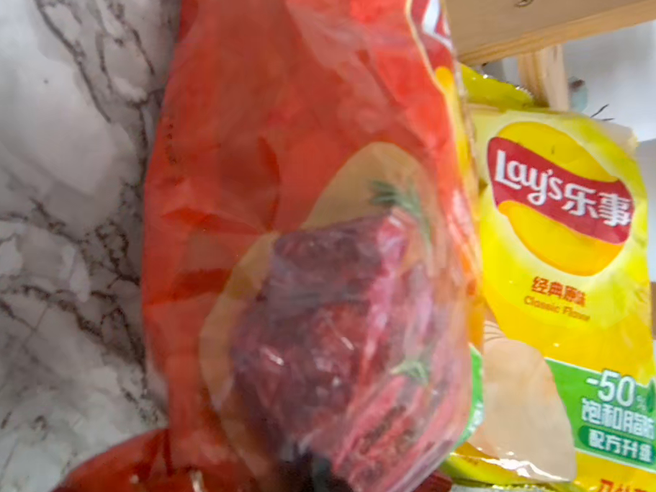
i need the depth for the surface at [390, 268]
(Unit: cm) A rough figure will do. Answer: About 9 centimeters from the camera.
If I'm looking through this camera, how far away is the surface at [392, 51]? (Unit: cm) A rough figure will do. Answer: The surface at [392, 51] sits about 11 centimeters away.
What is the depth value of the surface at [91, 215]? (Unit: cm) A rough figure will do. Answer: Looks like 12 centimeters.
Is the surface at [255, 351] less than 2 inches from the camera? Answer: no
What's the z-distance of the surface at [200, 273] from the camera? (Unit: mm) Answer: 92 millimeters, roughly.
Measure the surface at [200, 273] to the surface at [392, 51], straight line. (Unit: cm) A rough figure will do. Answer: Around 6 centimeters, point to point.
